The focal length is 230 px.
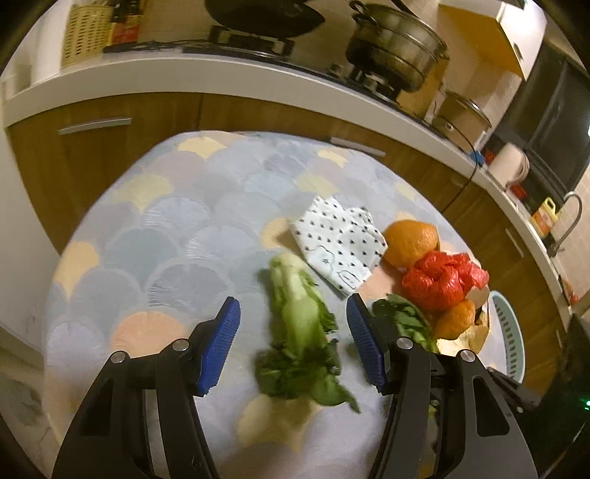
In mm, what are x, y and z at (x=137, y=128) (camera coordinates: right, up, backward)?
(-238, 174, -246)

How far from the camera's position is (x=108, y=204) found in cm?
15.0

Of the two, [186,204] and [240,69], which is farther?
[240,69]

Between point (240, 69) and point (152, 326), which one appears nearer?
point (152, 326)

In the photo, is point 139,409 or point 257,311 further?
point 257,311

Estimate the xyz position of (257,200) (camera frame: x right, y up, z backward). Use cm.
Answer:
(-3.7, 4.4, -21.9)

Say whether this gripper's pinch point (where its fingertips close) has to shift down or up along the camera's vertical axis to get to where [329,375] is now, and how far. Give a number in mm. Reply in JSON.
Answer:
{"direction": "down", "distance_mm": 39}

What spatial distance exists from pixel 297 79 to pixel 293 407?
37.4 cm

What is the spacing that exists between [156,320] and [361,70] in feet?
2.55

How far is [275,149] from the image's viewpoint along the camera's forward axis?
285 mm

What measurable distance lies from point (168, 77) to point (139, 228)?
0.711 feet

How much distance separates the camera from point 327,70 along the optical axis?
392 mm

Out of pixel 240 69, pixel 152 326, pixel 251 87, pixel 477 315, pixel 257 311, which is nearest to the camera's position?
pixel 152 326

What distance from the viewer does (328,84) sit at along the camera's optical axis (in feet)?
0.94

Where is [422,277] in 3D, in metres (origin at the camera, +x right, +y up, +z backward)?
(0.120, -0.031, -0.189)

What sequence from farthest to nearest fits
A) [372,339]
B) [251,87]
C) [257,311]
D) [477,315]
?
[251,87] > [477,315] > [257,311] > [372,339]

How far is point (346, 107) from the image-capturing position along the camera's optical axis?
0.33 metres

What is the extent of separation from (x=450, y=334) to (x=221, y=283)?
0.663 feet

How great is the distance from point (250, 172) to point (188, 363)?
21.3 centimetres

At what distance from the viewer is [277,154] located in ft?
0.91

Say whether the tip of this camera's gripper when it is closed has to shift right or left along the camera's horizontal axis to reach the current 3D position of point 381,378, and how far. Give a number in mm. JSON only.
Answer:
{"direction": "right", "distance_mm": 30}

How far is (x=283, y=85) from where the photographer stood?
0.883ft

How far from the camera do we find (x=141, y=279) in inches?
5.17

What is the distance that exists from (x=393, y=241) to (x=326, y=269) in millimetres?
84

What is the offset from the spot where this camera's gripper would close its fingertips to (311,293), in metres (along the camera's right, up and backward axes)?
(0.011, 0.003, -0.016)

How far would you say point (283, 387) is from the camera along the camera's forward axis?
11.3cm

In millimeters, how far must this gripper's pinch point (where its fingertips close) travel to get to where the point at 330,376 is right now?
49
